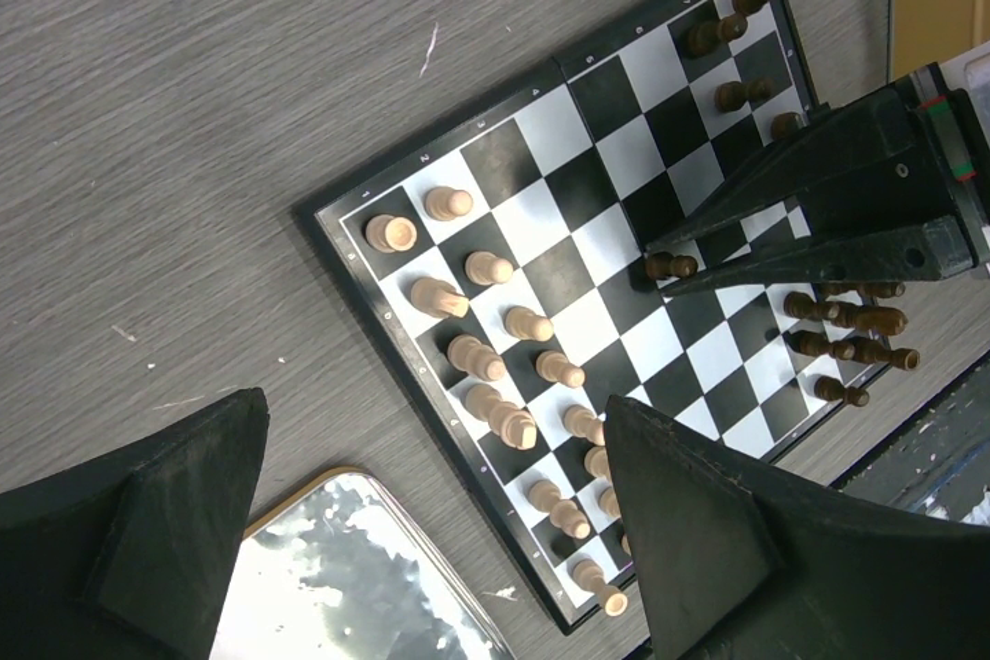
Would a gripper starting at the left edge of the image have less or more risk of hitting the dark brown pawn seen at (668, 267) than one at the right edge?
less
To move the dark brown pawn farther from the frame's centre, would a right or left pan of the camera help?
left
